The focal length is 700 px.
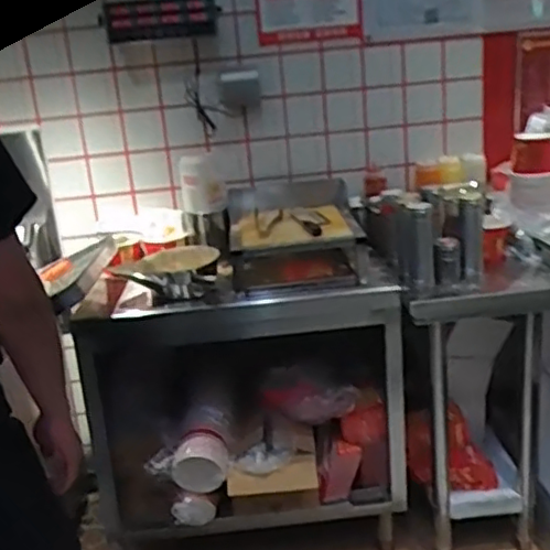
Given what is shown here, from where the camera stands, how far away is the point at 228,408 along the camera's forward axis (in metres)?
1.896

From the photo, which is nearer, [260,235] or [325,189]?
[260,235]

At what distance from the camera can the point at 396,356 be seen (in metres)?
1.691

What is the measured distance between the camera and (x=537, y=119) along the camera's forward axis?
1856 millimetres

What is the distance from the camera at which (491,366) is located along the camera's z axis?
1.922 metres

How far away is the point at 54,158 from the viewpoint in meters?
1.811

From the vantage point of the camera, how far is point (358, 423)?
1793 millimetres

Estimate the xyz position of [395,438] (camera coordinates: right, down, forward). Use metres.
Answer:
(0.307, 0.417, 1.778)

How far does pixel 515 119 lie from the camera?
1.971 metres

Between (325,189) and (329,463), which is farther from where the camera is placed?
(325,189)

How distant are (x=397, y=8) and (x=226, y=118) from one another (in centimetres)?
54.5

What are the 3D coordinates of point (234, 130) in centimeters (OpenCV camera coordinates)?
(-11.3, -39.9, 191.7)

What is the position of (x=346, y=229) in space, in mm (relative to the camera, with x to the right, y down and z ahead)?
(178, -112, 1723)

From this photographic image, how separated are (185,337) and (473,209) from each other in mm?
762

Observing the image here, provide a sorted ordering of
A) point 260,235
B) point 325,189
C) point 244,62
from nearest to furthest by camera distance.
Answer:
point 260,235 < point 244,62 < point 325,189

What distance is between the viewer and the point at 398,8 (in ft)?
6.079

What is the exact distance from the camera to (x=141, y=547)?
1.731 meters

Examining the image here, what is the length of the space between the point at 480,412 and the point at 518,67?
3.197 feet

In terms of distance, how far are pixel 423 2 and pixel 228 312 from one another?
981mm

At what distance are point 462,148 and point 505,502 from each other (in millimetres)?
977

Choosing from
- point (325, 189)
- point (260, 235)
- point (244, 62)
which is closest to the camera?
point (260, 235)

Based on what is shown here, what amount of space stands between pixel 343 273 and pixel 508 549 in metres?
0.837
